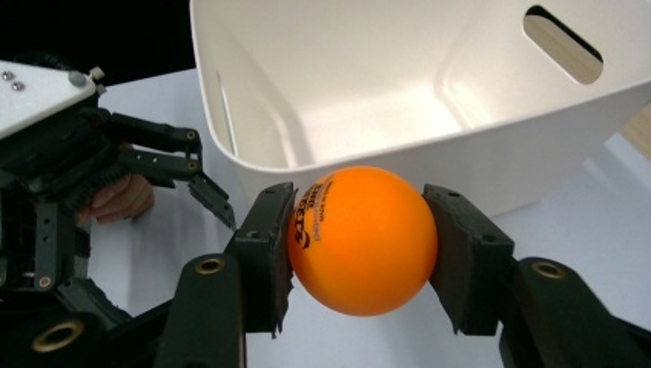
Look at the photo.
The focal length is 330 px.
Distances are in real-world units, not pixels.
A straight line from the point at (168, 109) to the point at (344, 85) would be 19.4 cm long.
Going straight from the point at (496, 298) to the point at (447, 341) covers 19.0 cm.
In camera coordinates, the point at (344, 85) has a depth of 33.8 cm.
